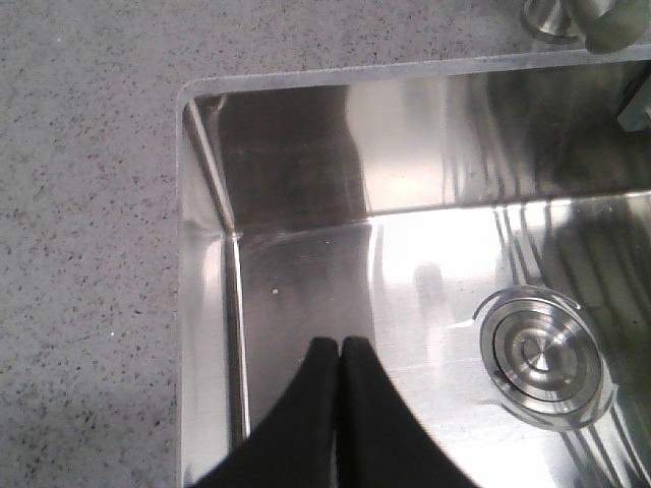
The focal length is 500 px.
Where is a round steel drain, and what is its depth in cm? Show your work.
Pixel: (543, 361)
Edges: (491, 376), (592, 339)
Span in pixels = √((592 - 491)² + (376 - 339)²) = 108 px
Physical span ≈ 10.6 cm
Depth = focal length × physical span / span in pixels = 500 × 10.6 / 108 = 49.1 cm
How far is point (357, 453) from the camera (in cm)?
7.1
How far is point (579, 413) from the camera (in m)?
0.45
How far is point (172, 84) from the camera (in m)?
0.34
